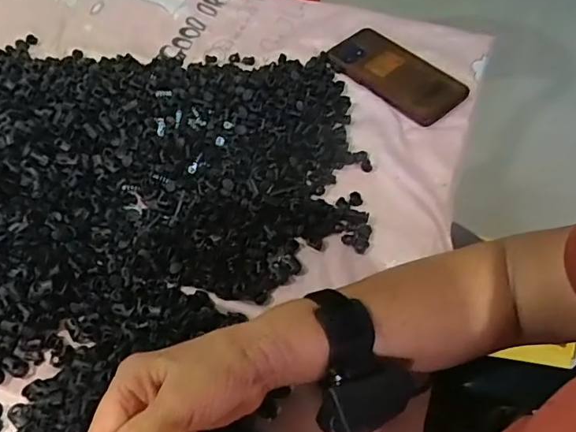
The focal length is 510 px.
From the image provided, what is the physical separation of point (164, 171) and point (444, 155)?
286mm

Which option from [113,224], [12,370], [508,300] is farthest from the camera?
[113,224]

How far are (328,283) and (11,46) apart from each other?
537 millimetres

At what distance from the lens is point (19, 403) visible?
408 millimetres

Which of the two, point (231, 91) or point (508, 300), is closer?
point (508, 300)

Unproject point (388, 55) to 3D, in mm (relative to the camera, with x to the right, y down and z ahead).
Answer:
(118, -190, 600)

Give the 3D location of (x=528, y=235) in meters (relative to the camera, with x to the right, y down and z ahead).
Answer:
(0.190, 0.015, 0.401)

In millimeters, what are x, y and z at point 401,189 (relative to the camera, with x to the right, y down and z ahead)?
(112, -26, 501)

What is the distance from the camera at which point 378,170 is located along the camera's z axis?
1.692 ft

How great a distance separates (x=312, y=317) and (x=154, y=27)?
0.497m

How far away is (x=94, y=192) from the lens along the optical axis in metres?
0.499

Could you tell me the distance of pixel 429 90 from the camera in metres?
0.572

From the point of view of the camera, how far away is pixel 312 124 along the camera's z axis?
53.2 cm

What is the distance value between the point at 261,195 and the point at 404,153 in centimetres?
16.1

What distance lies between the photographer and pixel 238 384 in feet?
1.032

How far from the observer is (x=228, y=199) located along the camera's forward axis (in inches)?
19.19

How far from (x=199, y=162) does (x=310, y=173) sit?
0.112 metres

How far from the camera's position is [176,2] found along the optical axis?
0.715m

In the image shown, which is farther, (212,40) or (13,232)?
(212,40)

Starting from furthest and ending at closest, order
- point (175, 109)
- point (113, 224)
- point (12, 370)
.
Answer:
point (175, 109)
point (113, 224)
point (12, 370)

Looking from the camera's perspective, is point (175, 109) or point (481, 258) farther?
point (175, 109)

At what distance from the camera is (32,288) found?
0.435 metres

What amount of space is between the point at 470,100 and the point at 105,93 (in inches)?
15.63
